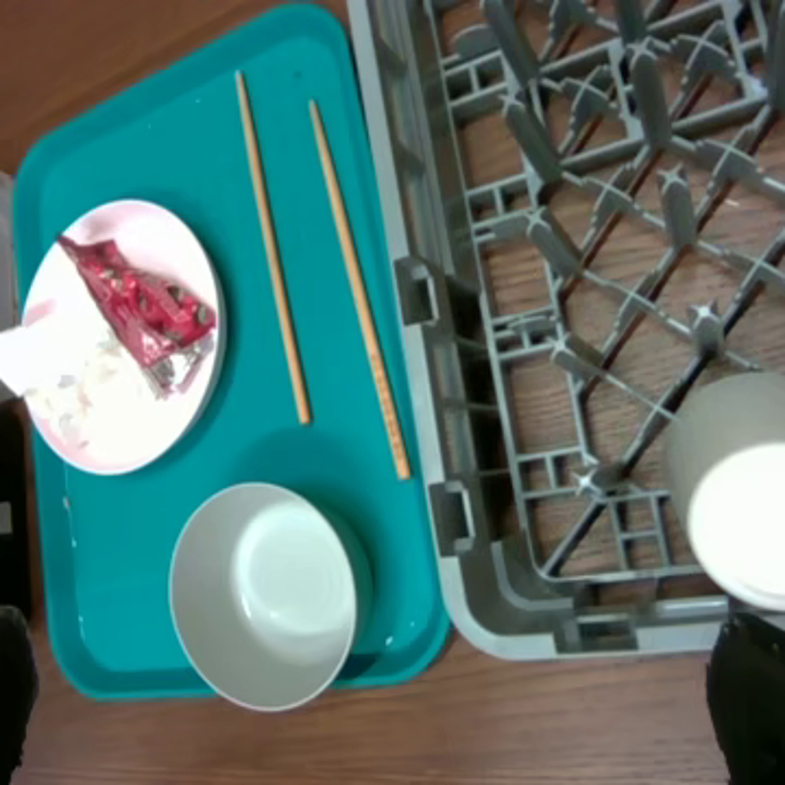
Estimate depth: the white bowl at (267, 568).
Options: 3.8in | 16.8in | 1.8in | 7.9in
16.8in
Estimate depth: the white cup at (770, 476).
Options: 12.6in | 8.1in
8.1in
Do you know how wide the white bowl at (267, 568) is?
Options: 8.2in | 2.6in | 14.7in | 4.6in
4.6in
